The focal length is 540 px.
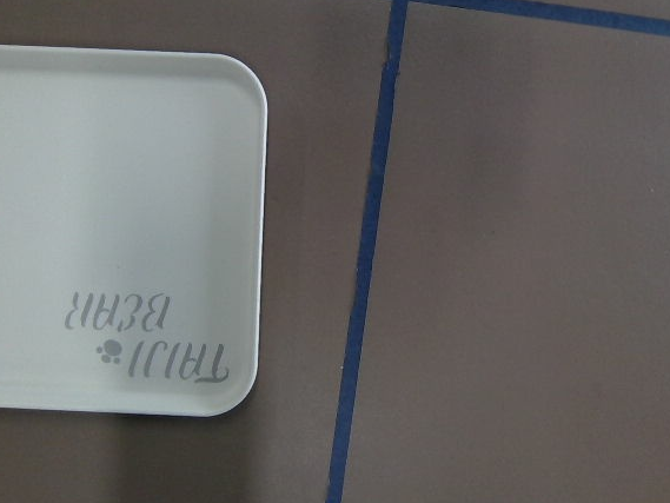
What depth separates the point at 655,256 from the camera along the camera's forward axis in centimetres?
35.0

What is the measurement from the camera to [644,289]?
0.351 metres

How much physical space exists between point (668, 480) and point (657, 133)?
0.228 metres

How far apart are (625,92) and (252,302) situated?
10.83 inches

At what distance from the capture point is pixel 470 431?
0.355 metres

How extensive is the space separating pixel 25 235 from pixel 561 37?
36.4 cm

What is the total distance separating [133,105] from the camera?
0.345 m

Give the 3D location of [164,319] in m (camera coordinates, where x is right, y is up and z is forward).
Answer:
(-0.109, -0.044, 0.351)

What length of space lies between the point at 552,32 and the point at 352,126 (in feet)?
0.465

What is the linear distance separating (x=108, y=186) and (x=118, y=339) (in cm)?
9.8

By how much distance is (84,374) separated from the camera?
352mm

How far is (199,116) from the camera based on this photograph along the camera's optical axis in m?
0.345

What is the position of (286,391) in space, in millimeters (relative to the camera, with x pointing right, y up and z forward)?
(-31, -91, 353)

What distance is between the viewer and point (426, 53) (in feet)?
1.132

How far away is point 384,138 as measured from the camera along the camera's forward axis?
347 mm

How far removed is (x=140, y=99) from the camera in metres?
0.345

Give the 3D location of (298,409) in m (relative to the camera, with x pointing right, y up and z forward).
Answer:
(-0.024, -0.102, 0.354)

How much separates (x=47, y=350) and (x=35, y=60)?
18.3 cm
